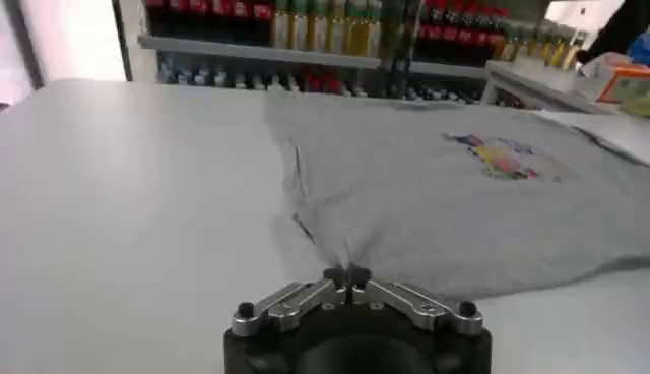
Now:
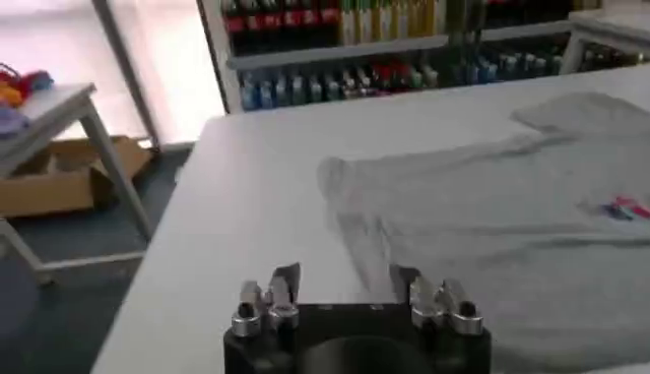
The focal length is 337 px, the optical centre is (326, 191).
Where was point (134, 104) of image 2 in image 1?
[24, 69]
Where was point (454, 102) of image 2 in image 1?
[360, 109]
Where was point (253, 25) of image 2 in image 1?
[174, 4]
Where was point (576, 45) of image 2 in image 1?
[491, 91]
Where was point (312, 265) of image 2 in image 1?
[87, 270]
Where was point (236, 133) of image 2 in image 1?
[88, 99]
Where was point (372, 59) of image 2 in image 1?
[303, 69]
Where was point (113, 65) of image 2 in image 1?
out of view
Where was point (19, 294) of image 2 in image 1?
out of view
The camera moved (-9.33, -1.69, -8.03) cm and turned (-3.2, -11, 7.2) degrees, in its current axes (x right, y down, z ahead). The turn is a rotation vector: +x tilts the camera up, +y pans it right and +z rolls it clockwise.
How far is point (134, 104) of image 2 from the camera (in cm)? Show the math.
Same point in image 1: (24, 69)
Lens distortion: small
Corrected for the turn = (24, 69) rotated by (3.2, 11, -7.2) degrees = (109, 96)
Disparity in x = 109 - 134 = -25 px
Pixels from centre = 109 - 326 = -217 px
Depth = (focal length * move right - pixels from centre * move ahead) / disparity = (337 * (-9.33) - (-217) * (-8.03)) / (-25) = (-3144.21 - 1742.51) / (-25) = -4886.72 / (-25) = 195.5 cm
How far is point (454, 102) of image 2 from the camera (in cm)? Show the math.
Same point in image 1: (360, 109)
Lens distortion: small
Corrected for the turn = (360, 109) rotated by (3.2, 11, -7.2) degrees = (416, 77)
Disparity in x = 416 - 454 = -38 px
Pixels from centre = 416 - 326 = 90 px
Depth = (focal length * move right - pixels from centre * move ahead) / disparity = (337 * (-9.33) - 90 * (-8.03)) / (-38) = (-3144.21 - (-722.7)) / (-38) = -2421.51 / (-38) = 63.7 cm
